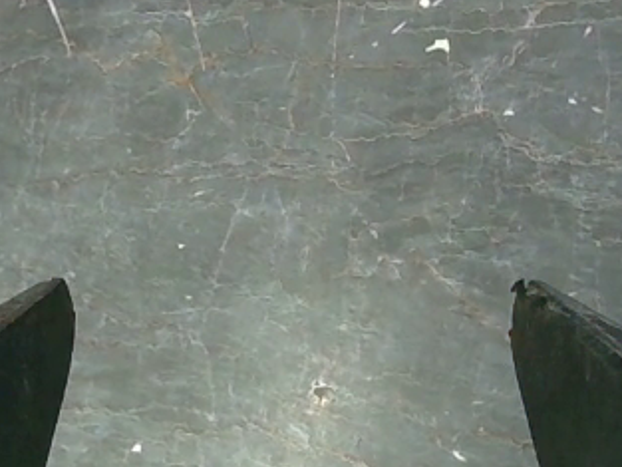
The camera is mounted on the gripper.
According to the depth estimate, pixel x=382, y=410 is 32.7 centimeters from the camera.
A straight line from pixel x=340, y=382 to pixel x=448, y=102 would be 13.2 centimeters long.
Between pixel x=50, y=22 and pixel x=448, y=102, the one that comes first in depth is pixel x=448, y=102.
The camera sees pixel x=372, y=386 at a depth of 33.1 centimeters.
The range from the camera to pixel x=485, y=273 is 32.4 centimeters.
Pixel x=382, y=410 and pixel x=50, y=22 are 28.8 centimeters apart.
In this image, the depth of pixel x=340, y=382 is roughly 33.6 centimeters.
